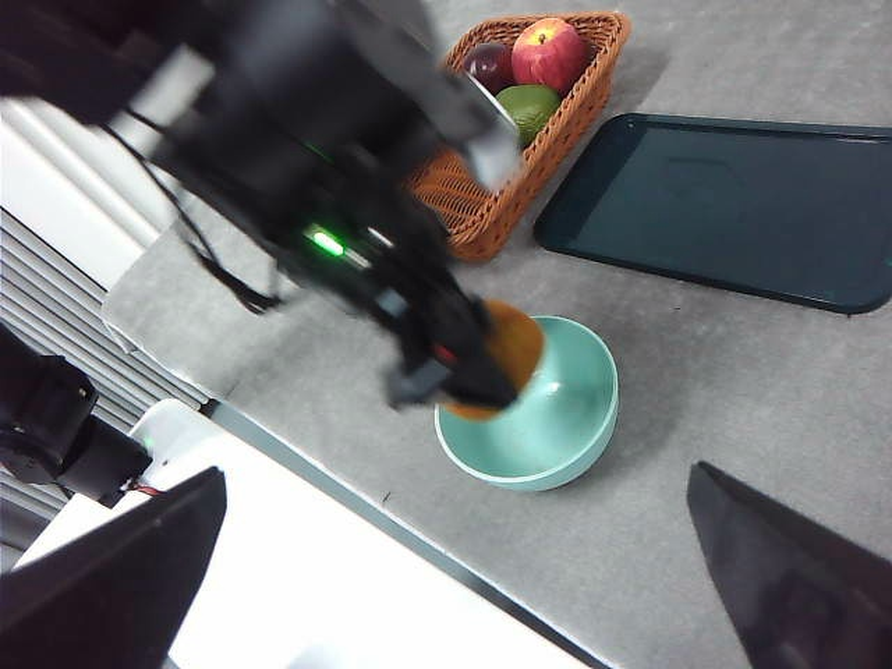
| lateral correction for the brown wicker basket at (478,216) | right |
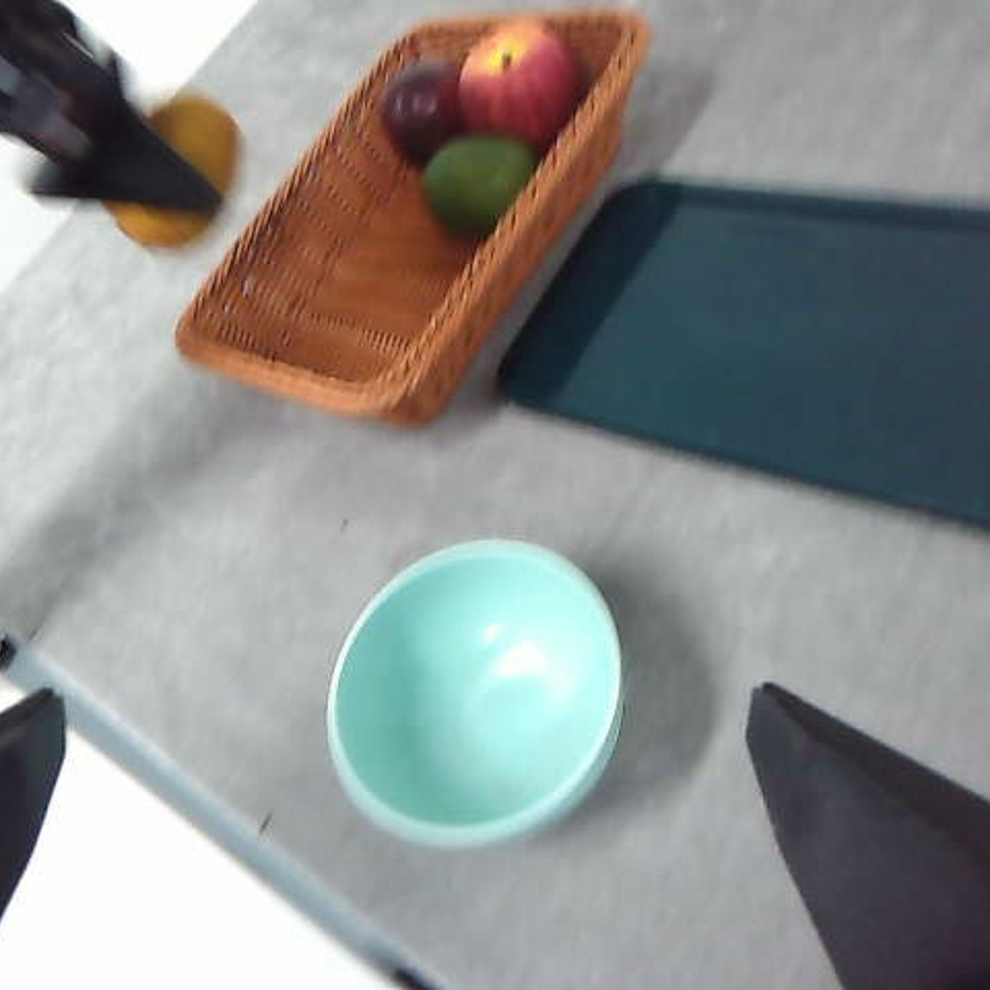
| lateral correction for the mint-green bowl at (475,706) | right |
